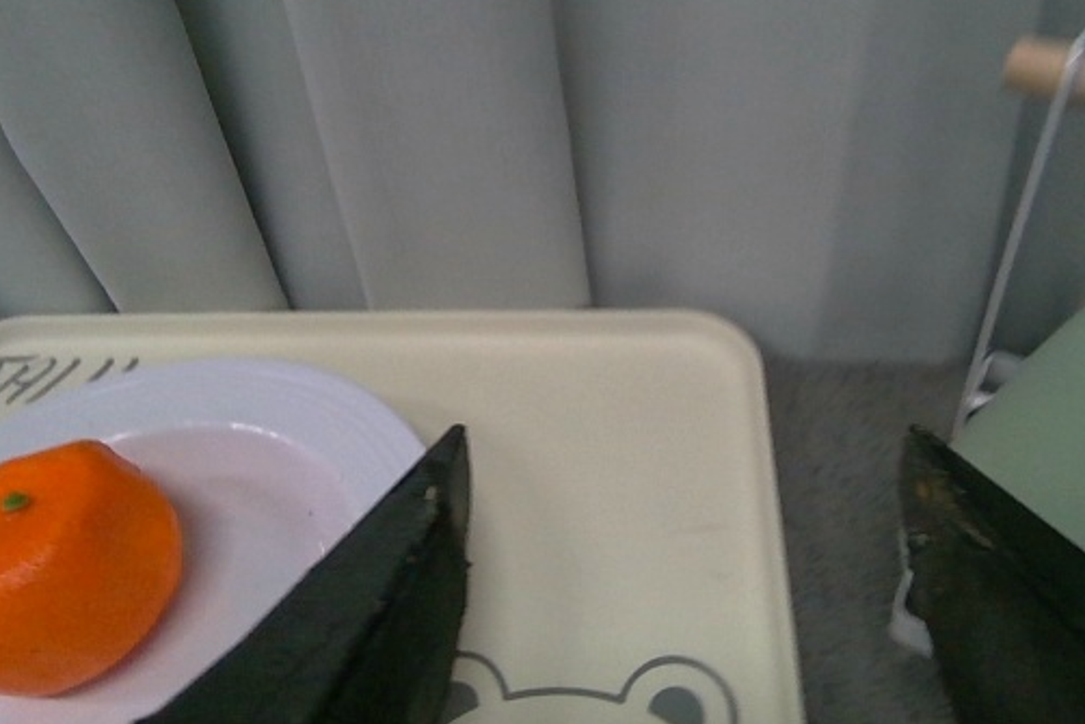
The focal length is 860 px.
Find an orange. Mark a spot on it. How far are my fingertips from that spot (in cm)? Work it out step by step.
Where the fingertips would meet: pixel (667, 448), depth ≈ 10.0 cm
Orange: pixel (44, 567), depth ≈ 24.4 cm
Ahead = object depth - fingertip depth = 24.4 - 10.0 = 14.4 cm
Right of the fingertips ≈ -16.7 cm
Down from the fingertips ≈ 6.7 cm
Total distance = sqrt(ahead^2 + right^2 + down^2) = sqrt(14.4^2 + (-16.7)^2 + 6.7^2) = 23.0 cm
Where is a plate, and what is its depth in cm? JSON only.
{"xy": [269, 454], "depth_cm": 34.4}
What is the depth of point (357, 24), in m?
0.29
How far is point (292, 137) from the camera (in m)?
0.35
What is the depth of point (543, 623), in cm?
28.1
